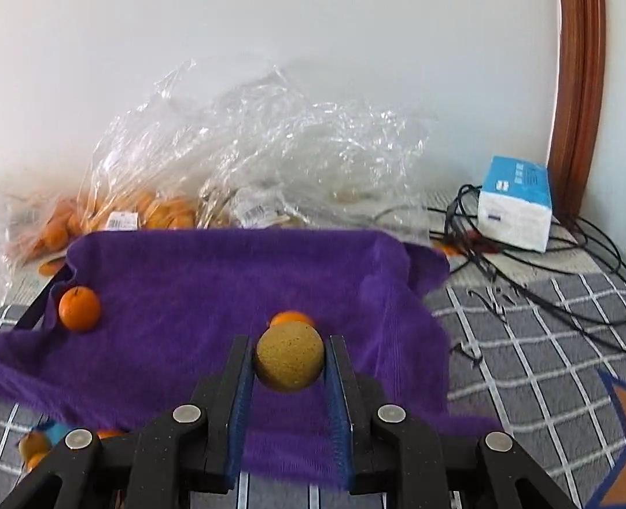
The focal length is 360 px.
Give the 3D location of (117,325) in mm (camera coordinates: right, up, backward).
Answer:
(-176, -65, -284)

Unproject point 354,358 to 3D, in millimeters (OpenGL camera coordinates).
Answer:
(31, -76, -252)

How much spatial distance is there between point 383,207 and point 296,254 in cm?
13.2

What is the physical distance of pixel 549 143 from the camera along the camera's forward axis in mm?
460

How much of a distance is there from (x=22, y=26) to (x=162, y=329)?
50.3cm

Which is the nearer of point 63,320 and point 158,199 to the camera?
point 63,320

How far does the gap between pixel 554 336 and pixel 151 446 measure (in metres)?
0.313

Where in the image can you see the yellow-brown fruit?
(289, 356)

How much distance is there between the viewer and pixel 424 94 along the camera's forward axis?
0.425m

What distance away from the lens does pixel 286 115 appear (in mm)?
397

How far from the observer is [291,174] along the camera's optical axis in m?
0.402

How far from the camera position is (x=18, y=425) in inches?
7.54

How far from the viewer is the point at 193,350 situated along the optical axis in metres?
0.264

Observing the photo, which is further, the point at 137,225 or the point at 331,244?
the point at 137,225

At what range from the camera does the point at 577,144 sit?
41.5 cm

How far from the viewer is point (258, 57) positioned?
392 mm

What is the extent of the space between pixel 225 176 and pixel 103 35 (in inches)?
10.66

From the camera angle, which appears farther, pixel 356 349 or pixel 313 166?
pixel 313 166

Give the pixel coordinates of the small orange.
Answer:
(291,318)
